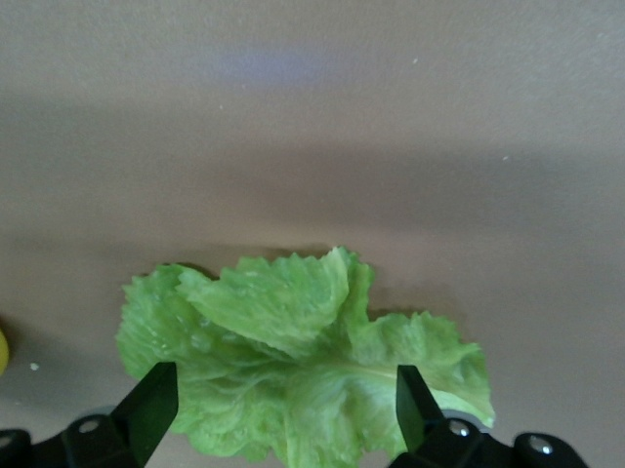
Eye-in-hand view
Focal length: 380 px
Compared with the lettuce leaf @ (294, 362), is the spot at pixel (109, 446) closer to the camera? Yes
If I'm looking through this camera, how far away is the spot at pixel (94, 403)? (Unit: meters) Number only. 0.177
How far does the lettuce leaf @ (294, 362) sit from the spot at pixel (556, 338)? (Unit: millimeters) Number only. 116
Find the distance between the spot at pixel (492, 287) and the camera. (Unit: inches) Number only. 6.2
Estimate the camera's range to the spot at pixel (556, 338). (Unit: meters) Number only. 0.166
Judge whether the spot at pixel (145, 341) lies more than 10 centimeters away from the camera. Yes
